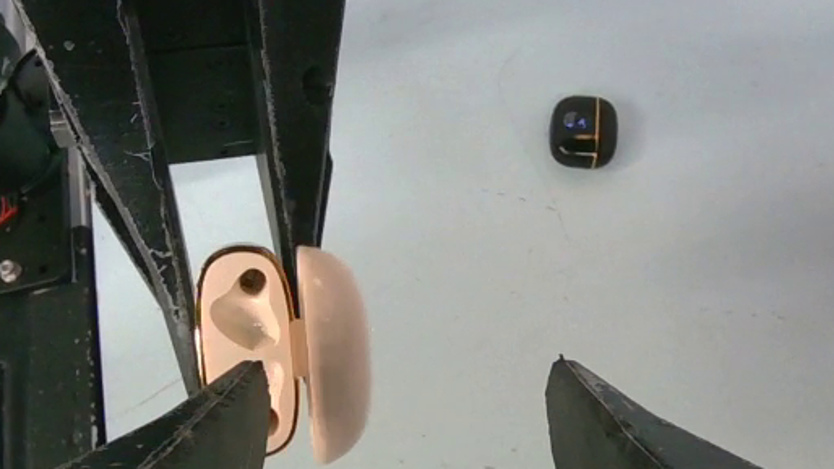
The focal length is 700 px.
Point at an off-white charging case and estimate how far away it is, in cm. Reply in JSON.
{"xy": [310, 348], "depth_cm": 15.8}
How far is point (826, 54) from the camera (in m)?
0.505
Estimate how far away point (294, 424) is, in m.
0.174
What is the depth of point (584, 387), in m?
0.122
